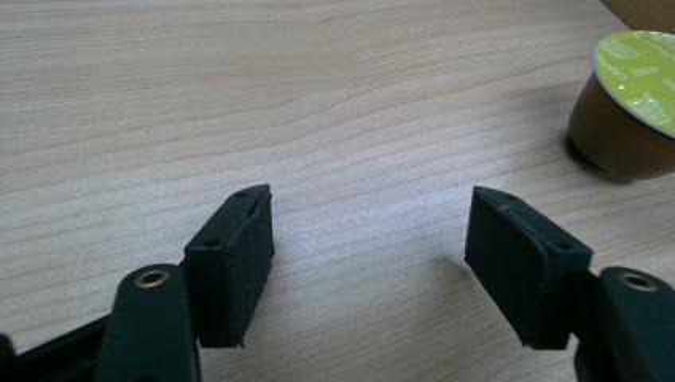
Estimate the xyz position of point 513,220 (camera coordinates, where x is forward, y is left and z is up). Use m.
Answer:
(0.073, -0.037, -0.006)

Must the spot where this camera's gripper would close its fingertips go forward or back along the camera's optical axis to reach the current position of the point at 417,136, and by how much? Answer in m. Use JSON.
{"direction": "forward", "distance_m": 0.024}

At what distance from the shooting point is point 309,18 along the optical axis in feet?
0.564

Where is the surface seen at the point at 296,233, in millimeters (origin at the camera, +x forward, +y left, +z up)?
(113, 13, -14)

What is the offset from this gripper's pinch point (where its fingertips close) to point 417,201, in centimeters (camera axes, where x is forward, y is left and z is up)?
(0.9, -1.9, 0.4)

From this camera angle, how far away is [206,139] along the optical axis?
0.427 ft

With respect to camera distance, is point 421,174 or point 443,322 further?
point 421,174

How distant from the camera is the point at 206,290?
0.063 m

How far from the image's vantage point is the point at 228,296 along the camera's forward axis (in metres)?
0.063

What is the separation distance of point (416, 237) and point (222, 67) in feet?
0.358

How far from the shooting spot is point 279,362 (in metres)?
0.094

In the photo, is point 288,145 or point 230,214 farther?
point 288,145

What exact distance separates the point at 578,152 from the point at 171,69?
17.3 centimetres

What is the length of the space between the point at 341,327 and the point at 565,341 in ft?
0.180

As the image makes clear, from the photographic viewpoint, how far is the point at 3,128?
12.7 cm

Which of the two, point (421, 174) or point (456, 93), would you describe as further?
point (456, 93)

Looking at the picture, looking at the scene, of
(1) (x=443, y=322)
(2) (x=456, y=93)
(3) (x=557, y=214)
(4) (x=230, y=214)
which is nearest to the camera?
(4) (x=230, y=214)

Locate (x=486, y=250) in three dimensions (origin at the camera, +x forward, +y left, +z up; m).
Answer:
(0.085, -0.036, -0.015)

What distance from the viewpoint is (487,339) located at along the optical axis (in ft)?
0.328

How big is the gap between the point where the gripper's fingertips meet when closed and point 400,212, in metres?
0.014

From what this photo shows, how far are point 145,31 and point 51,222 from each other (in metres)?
0.098

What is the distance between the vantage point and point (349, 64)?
156mm

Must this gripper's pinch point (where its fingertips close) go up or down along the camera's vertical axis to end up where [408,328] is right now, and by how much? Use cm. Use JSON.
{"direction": "down", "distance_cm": 3.3}

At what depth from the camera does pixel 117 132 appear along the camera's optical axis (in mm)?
129

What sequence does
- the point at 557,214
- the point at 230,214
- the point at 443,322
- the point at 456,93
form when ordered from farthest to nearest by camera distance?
the point at 456,93 > the point at 557,214 > the point at 443,322 > the point at 230,214

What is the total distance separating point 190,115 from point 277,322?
8.7 cm

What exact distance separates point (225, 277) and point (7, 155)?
0.116m
